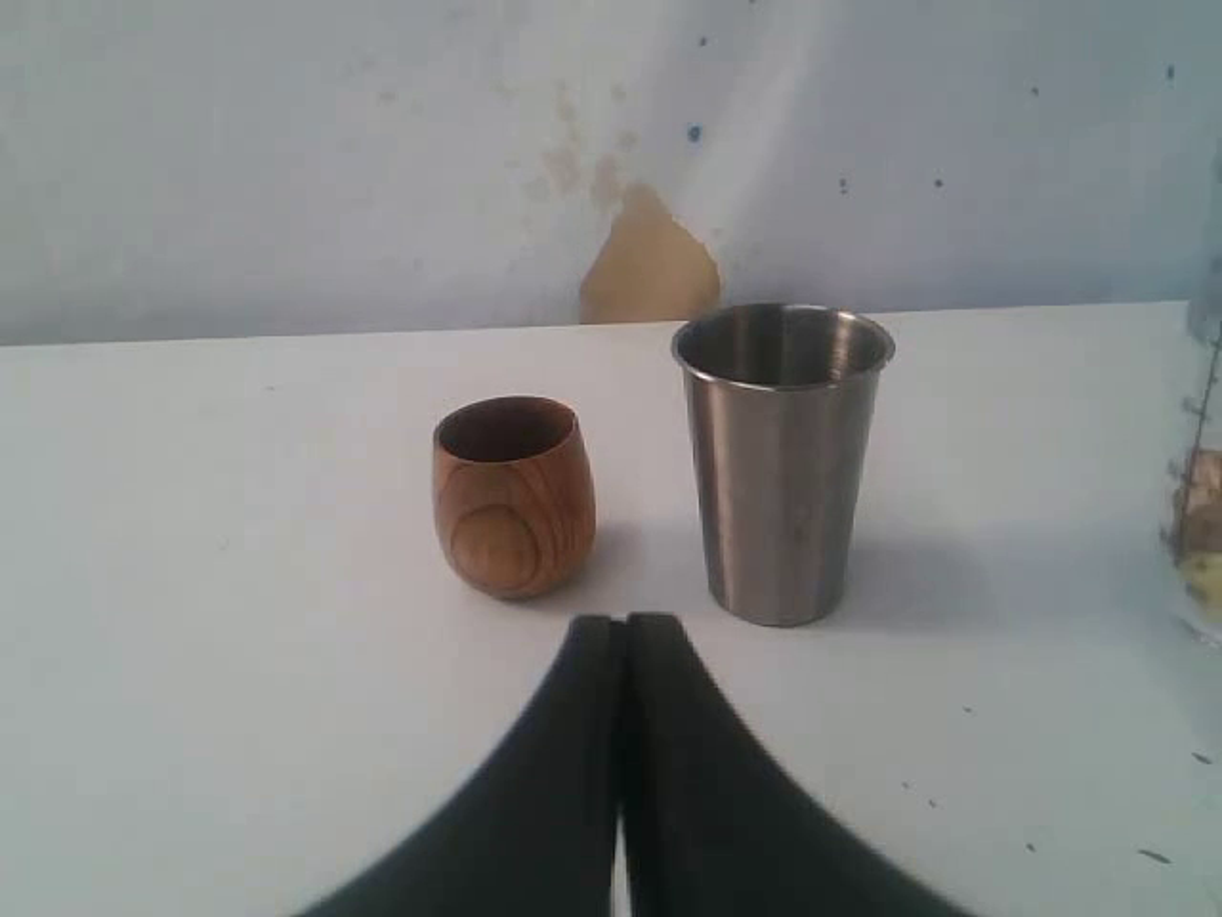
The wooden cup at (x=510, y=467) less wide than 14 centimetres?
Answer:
Yes
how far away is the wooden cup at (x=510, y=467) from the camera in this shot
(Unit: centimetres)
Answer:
About 37.8 centimetres from the camera.
